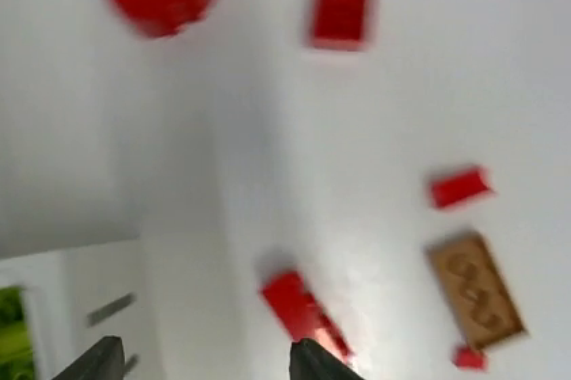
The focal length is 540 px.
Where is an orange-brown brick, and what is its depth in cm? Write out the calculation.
Pixel: (474, 291)
Edge pixels: (450, 238), (497, 340)
Span in pixels = sqrt((497 - 450)^2 + (340 - 238)^2) = 112 px
Real span: about 6.5 cm
Distance from the camera = focal length * real span / span in pixels = 540 * 6.5 / 112 = 31.3 cm
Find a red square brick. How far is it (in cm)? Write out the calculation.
Pixel: (339, 10)
Edge pixels: (311, 11), (369, 18)
Span in pixels = sqrt((369 - 311)^2 + (18 - 11)^2) = 58 px
Real span: about 3.1 cm
Distance from the camera = focal length * real span / span in pixels = 540 * 3.1 / 58 = 28.9 cm
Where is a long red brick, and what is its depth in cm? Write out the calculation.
Pixel: (303, 312)
Edge pixels: (289, 332), (323, 309)
Span in pixels = sqrt((323 - 289)^2 + (332 - 309)^2) = 41 px
Real span: about 2.3 cm
Distance from the camera = focal length * real span / span in pixels = 540 * 2.3 / 41 = 30.3 cm
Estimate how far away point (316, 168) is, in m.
0.32
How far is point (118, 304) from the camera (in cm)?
27.5
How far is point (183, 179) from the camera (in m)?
0.33
